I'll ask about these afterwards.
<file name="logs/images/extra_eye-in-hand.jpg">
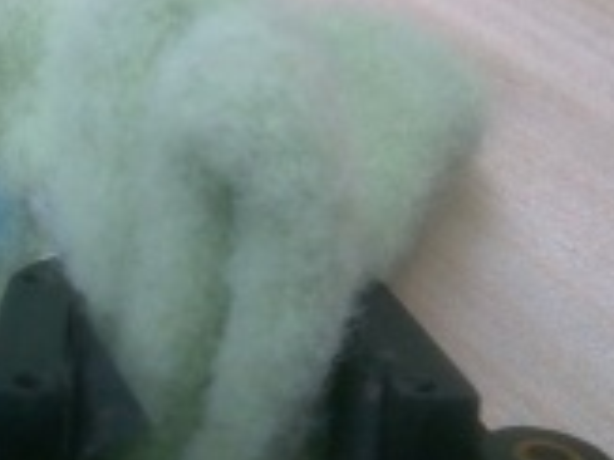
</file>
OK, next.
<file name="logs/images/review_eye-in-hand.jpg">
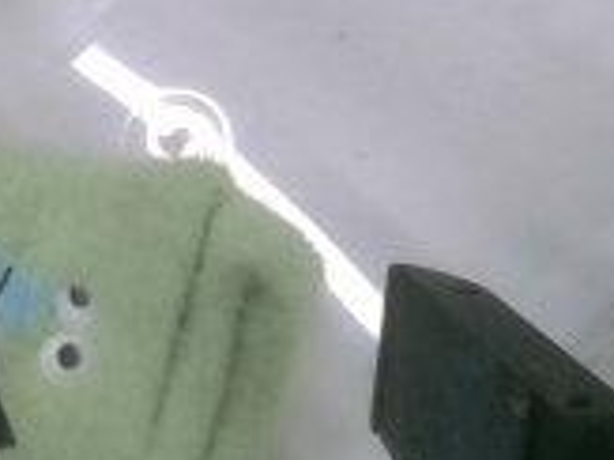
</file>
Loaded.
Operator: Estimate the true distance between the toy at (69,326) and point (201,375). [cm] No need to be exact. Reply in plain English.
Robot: The distance of the toy at (69,326) from point (201,375) is about 3 cm.
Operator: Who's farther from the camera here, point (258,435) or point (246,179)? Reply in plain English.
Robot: Of the pair point (258,435) and point (246,179), the one farther out is point (246,179).
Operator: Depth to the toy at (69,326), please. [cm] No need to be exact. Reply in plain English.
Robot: The camera's distance to the toy at (69,326) comes out to 15 cm.
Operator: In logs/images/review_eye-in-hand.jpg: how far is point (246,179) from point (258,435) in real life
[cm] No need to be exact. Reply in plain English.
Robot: The direct distance between point (258,435) and point (246,179) works out to 8 cm.
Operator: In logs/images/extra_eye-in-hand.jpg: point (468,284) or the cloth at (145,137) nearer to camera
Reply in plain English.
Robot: Between point (468,284) and the cloth at (145,137), the lens is nearest to the cloth at (145,137).
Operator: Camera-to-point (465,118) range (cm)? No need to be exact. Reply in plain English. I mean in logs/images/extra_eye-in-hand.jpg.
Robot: Point (465,118) is at a depth of 12 cm.
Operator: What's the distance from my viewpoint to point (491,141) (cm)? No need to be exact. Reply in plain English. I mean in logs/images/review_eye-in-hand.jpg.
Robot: From the lens, point (491,141) is about 21 cm away.
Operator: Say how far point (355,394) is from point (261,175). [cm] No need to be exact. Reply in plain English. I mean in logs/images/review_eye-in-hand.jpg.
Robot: Straight-line distance, point (355,394) to point (261,175): 6 cm.
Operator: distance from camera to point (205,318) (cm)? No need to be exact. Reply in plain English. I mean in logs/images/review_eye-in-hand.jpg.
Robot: The camera sees point (205,318) at a depth of 14 cm.
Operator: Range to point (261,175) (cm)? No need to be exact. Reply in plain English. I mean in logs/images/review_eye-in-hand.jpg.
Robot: The distance between the lens and point (261,175) is 20 cm.
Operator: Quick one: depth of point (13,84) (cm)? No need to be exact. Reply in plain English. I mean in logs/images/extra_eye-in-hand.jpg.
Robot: Point (13,84) sits 11 cm from the camera.
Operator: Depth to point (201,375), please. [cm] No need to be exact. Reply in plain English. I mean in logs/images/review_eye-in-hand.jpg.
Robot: Point (201,375) appears at a camera distance of 14 cm.
